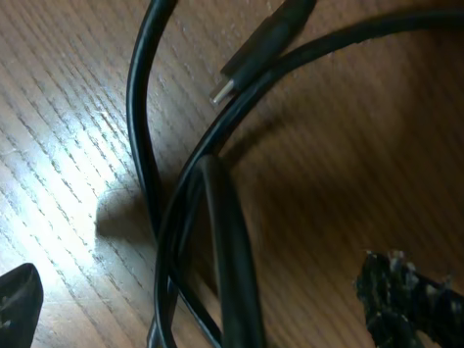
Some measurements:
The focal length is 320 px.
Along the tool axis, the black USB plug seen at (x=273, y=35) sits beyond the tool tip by 30 millimetres.
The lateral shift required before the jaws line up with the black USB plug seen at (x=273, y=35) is 24 millimetres right.
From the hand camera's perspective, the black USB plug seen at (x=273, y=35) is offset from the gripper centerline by 70 millimetres up.
